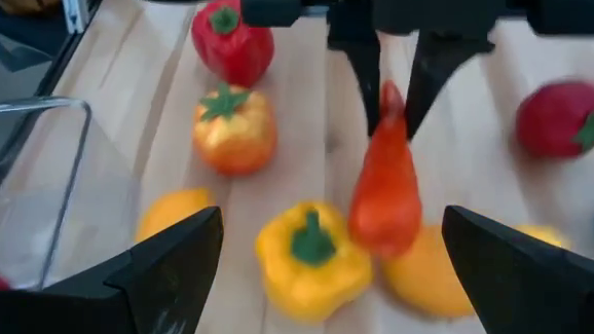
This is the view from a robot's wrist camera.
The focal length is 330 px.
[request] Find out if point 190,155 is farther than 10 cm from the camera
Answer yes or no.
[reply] yes
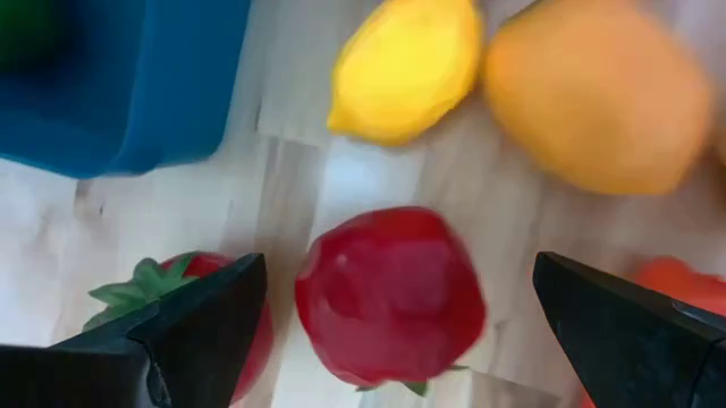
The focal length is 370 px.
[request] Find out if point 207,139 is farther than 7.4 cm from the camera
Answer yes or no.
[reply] yes
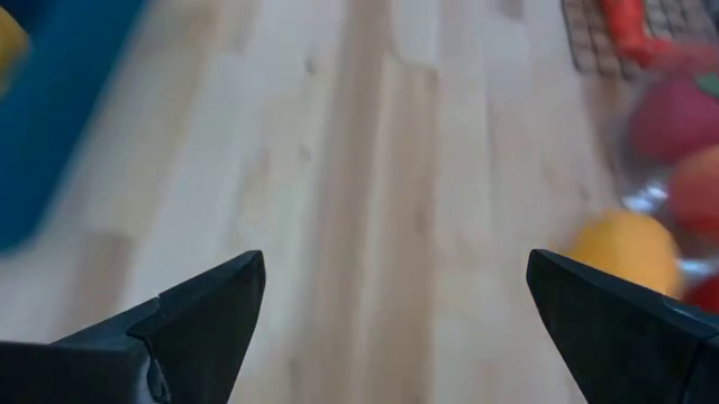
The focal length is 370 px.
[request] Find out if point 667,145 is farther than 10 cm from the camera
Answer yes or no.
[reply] yes
